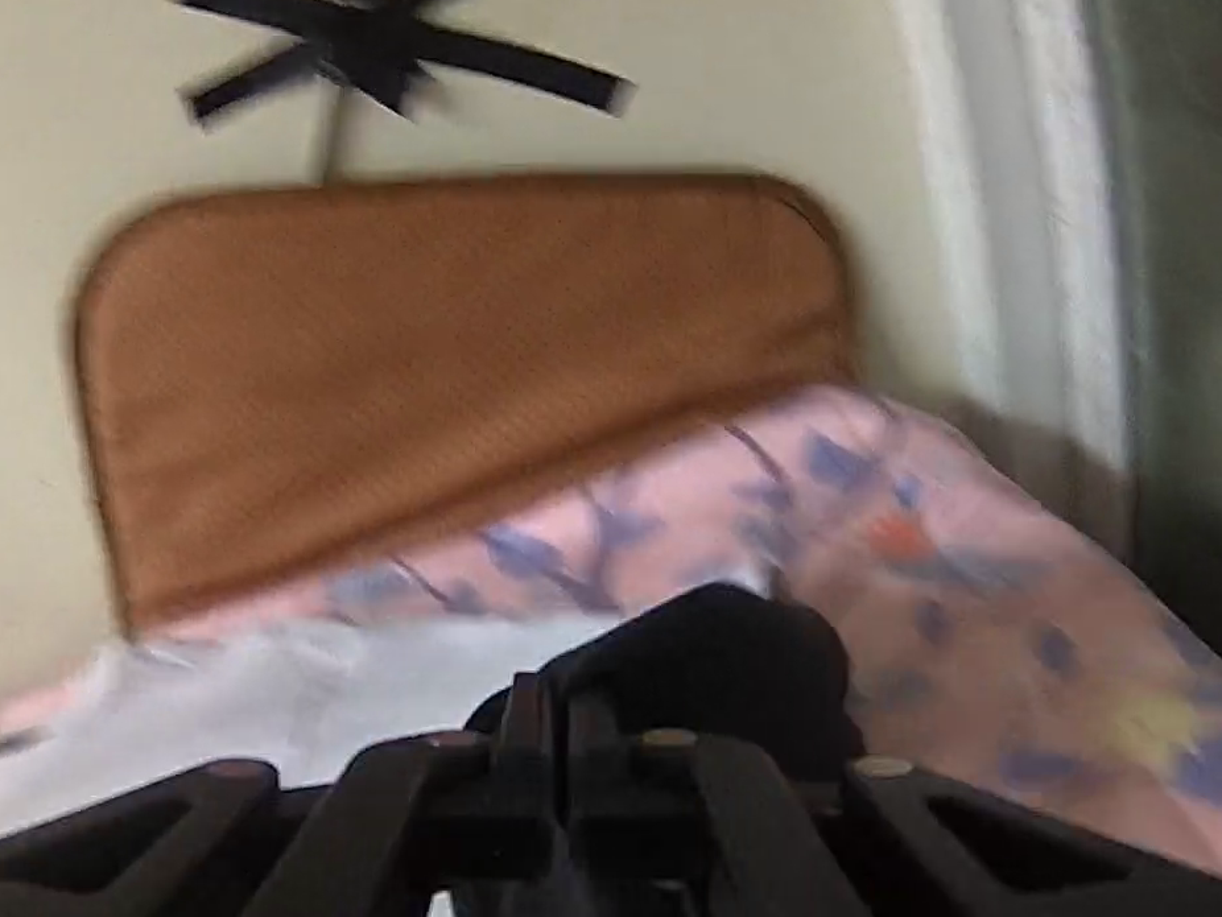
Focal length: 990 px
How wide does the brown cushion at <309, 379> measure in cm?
16.0 cm

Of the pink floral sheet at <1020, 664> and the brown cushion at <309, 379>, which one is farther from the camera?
the brown cushion

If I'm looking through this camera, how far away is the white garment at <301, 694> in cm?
39.7 cm

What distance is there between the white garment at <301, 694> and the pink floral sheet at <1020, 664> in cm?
28.1 cm

